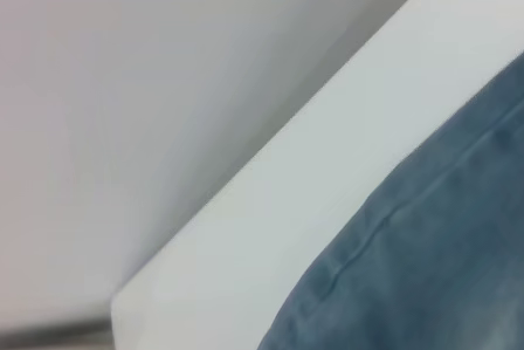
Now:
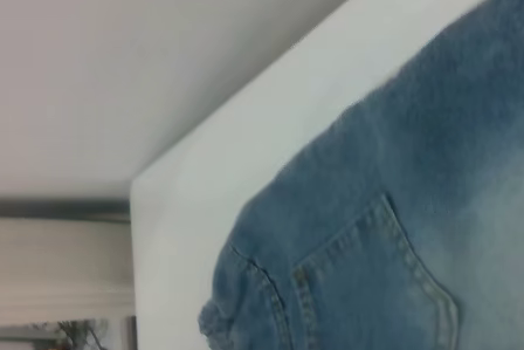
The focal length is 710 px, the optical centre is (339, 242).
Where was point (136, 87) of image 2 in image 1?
[105, 217]
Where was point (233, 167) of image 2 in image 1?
[207, 280]
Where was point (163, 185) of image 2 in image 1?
[143, 303]
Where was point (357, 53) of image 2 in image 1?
[305, 166]
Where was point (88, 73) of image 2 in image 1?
[57, 211]
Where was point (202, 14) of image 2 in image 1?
[159, 146]
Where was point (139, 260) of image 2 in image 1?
out of view
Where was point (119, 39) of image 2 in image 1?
[83, 178]
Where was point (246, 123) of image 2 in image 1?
[213, 237]
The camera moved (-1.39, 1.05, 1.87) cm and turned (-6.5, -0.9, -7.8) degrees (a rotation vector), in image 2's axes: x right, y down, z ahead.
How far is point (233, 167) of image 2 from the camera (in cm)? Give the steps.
Same point in image 1: (207, 280)
Lens distortion: small
Without the rotation = (207, 280) rotated by (6.5, 0.9, 7.8) degrees = (220, 182)
Parallax in y = 182 - 167 = 15 px
Pixels from centre = 182 - 242 = -60 px
Depth = (focal length * move down - pixels from centre * move ahead) / parallax = (710 * 1.05 - (-60) * 1.87) / 15 = (745.5 - (-112.2)) / 15 = 857.7 / 15 = 57.2 cm
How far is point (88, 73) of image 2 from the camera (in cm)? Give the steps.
Same point in image 1: (57, 211)
Lens distortion: small
Without the rotation = (57, 211) rotated by (6.5, 0.9, 7.8) degrees = (78, 92)
Parallax in y = 92 - 73 = 19 px
Pixels from centre = 92 - 242 = -150 px
Depth = (focal length * move down - pixels from centre * move ahead) / parallax = (710 * 1.05 - (-150) * 1.87) / 19 = (745.5 - (-280.5)) / 19 = 1026 / 19 = 54.0 cm
